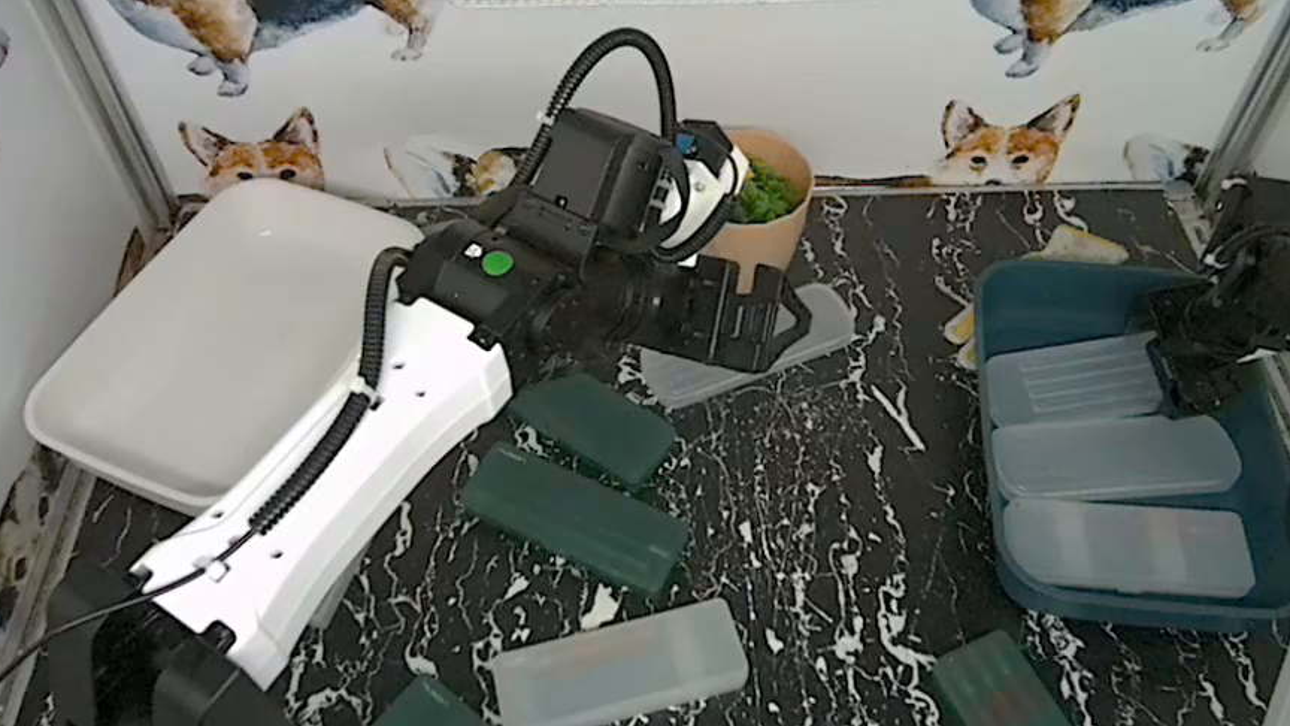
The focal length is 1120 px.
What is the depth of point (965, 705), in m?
0.865
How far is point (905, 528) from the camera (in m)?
0.982
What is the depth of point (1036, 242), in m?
1.202
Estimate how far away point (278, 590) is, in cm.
45.8
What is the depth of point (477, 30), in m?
1.130
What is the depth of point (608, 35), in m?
0.614
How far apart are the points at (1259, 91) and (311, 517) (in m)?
1.081
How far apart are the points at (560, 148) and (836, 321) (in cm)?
59.2
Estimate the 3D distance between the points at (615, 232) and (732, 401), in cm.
48.9
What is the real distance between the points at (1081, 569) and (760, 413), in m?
0.310
